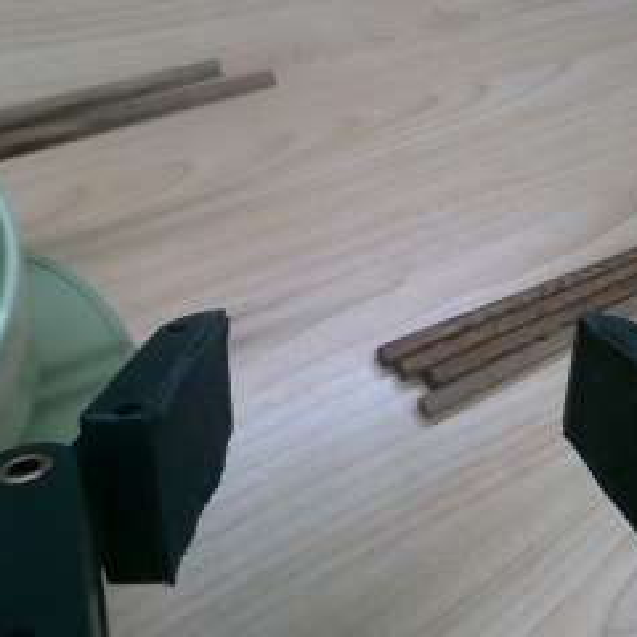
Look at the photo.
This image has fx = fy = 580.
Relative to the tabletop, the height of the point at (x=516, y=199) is 0 centimeters.
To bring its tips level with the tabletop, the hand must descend 7 centimeters.
